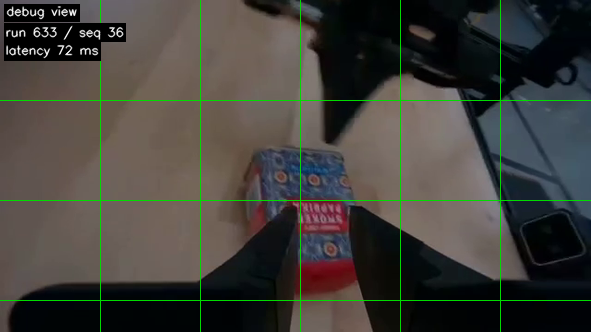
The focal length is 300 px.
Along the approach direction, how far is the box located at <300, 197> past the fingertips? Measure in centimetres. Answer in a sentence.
For the fingertips to be even with the box located at <300, 197>, the arm must advance 6.0 centimeters.
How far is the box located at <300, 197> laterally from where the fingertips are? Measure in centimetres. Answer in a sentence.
Taken left-right from the claw, the box located at <300, 197> is located 0.9 centimeters to the left.
